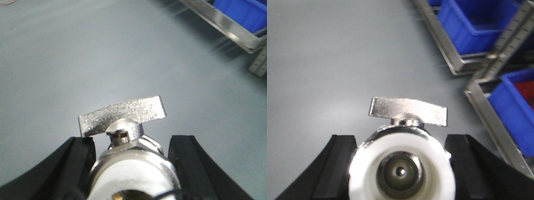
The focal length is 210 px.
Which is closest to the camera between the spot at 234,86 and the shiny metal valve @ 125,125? the shiny metal valve @ 125,125
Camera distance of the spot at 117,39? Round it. 1.6 metres
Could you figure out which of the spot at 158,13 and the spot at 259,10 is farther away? the spot at 158,13
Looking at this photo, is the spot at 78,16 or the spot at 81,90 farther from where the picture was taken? the spot at 78,16
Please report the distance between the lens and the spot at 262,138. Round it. 1.2 metres
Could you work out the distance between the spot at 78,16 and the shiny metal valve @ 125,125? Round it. 1.8 metres
